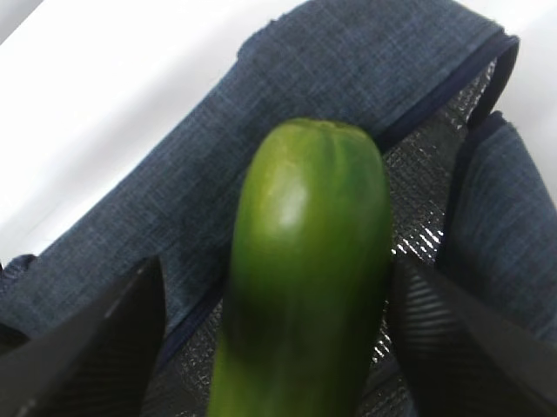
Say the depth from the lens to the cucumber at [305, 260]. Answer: The cucumber at [305, 260] sits about 4.3 in away.
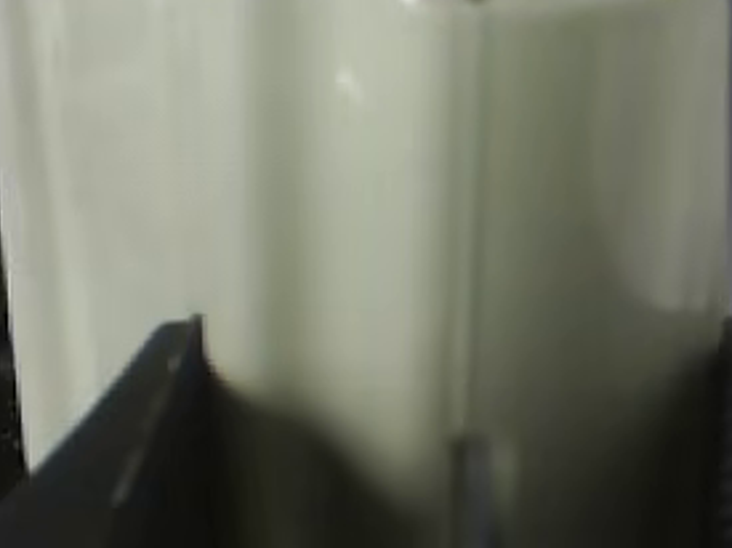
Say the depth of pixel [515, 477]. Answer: Pixel [515, 477] sits about 3.5 in away.
